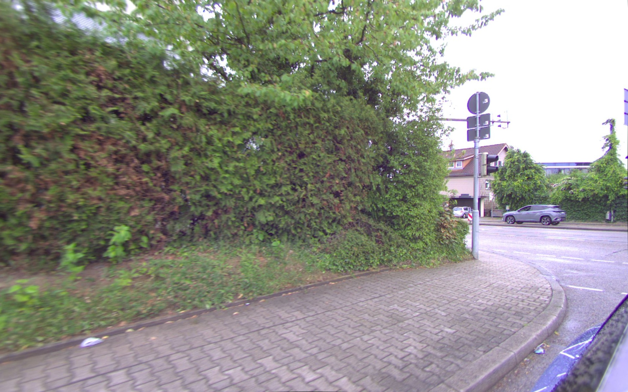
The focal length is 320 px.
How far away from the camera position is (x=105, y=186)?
139 inches

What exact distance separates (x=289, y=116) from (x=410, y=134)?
3109 millimetres

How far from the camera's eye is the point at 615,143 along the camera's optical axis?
28.4 meters

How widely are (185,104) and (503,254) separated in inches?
396

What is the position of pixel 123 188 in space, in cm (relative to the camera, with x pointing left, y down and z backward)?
(211, -4, -367)

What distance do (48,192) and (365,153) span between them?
15.3 ft

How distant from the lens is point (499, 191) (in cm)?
3637

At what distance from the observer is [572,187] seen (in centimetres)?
3058

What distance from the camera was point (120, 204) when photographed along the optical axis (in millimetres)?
3652

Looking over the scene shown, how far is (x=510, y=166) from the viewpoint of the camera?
35.1 metres

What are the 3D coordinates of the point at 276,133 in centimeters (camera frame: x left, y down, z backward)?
(49, -84, -477)

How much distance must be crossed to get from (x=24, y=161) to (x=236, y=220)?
2547mm

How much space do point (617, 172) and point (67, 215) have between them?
37604 millimetres

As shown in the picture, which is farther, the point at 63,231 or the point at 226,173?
the point at 226,173

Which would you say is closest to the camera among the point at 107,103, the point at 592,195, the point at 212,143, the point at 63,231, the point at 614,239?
the point at 63,231

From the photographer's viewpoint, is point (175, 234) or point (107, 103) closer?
point (107, 103)

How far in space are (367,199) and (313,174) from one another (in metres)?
2.01

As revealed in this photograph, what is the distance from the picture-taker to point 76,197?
3341 millimetres

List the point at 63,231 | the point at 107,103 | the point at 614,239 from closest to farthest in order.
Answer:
the point at 63,231 → the point at 107,103 → the point at 614,239

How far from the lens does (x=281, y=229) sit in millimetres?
5193

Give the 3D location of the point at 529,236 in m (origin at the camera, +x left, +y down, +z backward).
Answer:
(-10.86, 2.09, -16.09)

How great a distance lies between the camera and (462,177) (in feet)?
149
